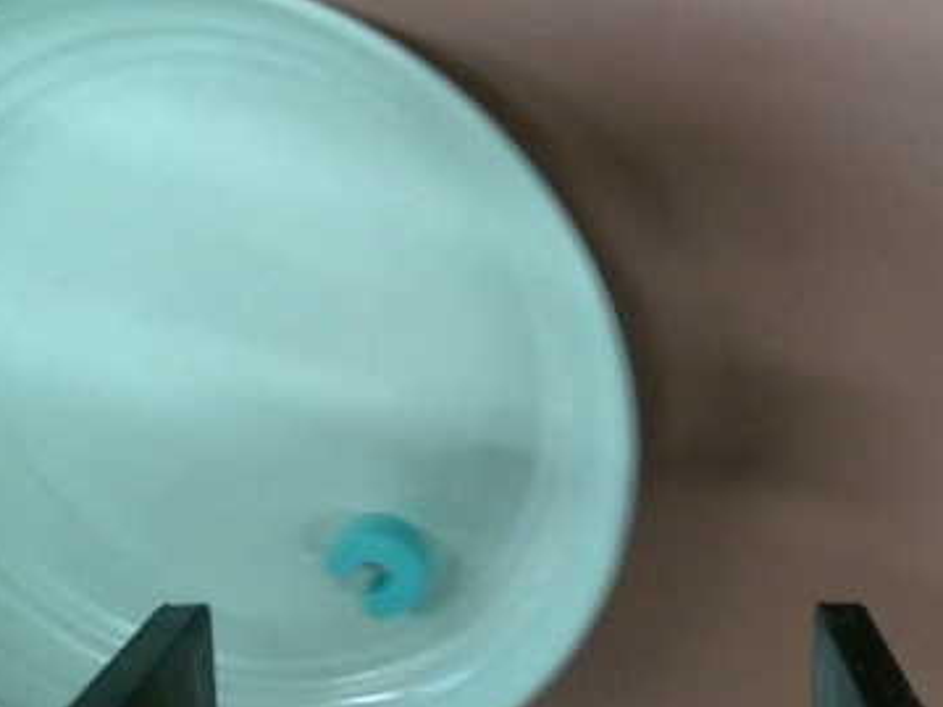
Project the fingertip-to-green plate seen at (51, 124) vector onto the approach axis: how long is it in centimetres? 6.2
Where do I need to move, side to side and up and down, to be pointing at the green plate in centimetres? left 10.5; up 8.2
